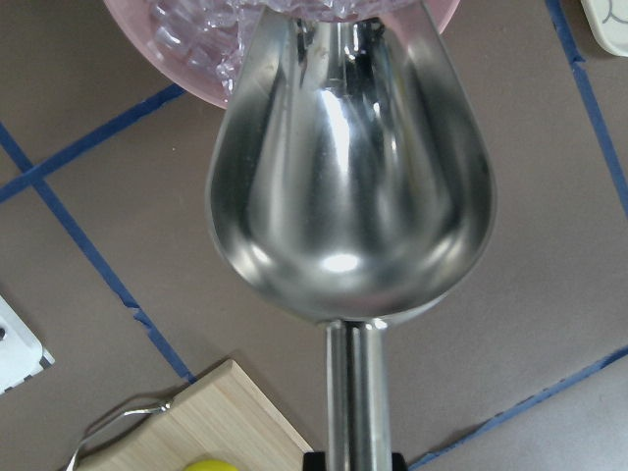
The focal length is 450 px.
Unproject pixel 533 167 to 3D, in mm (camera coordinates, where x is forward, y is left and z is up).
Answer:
(371, -178, 55)

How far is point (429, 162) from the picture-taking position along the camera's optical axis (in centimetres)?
13.0

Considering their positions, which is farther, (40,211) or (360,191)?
(40,211)

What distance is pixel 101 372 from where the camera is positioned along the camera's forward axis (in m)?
0.38

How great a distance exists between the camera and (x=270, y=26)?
0.14 metres

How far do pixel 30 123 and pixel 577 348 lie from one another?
1.625ft

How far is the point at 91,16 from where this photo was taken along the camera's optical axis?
1.033ft

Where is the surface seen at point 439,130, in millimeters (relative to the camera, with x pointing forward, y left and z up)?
(134, -37, 31)

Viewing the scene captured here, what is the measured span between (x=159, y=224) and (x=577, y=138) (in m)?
0.34

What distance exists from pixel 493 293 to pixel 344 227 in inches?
12.47

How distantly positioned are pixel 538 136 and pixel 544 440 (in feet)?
0.97

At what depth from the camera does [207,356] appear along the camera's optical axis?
1.283 feet

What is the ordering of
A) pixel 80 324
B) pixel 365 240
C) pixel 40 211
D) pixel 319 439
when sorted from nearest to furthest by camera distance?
pixel 365 240, pixel 40 211, pixel 80 324, pixel 319 439

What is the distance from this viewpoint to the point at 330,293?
12.4 cm

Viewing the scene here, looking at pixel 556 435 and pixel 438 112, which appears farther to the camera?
pixel 556 435

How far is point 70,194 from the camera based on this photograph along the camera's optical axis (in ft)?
1.13

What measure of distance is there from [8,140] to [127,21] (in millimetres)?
165

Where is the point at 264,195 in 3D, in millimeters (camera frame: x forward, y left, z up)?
(127, 14, 11)

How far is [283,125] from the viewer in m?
0.13

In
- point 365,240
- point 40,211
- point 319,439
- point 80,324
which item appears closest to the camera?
point 365,240

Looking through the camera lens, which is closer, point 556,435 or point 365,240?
point 365,240

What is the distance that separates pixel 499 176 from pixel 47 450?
455 mm

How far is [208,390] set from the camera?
379mm
